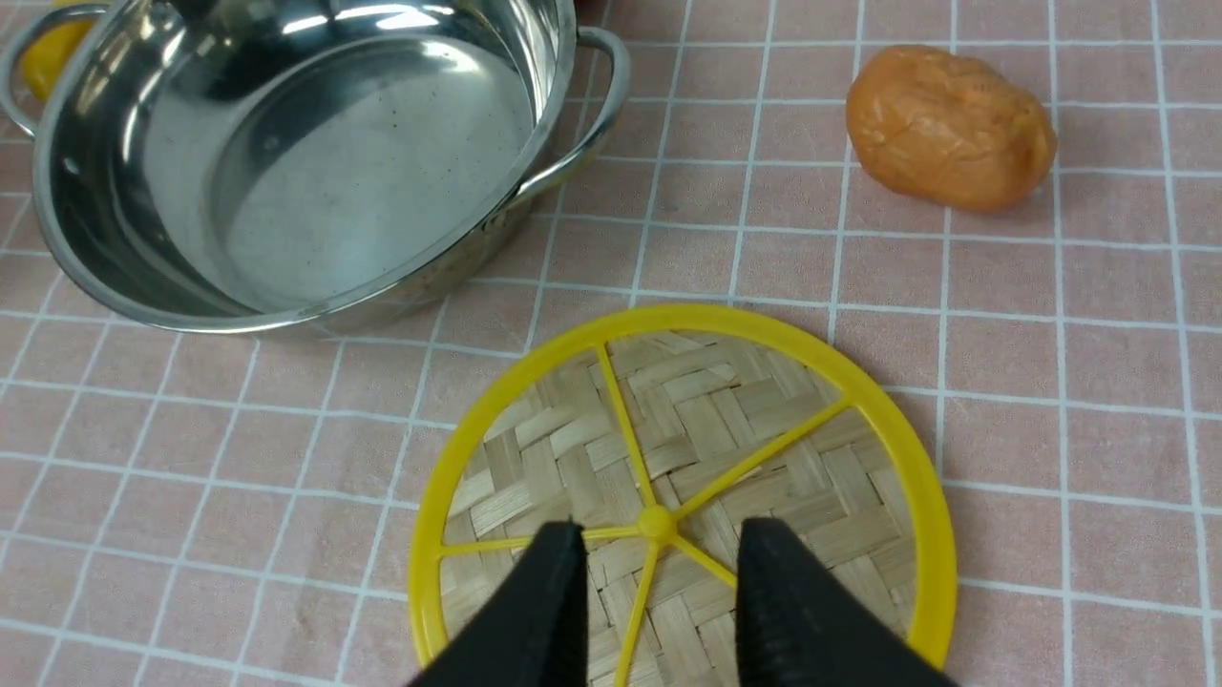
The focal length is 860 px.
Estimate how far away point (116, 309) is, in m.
0.396
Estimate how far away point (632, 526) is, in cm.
34.9
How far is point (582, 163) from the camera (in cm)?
38.7
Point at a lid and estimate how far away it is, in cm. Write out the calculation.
Pixel: (688, 428)
Edges: (423, 495), (944, 495)
Size in the image = 944 - 423 = 521 px
Physical size ≈ 22.4 cm
Depth = focal length * physical size / size in the image = 860 * 22.4 / 521 = 37.0 cm
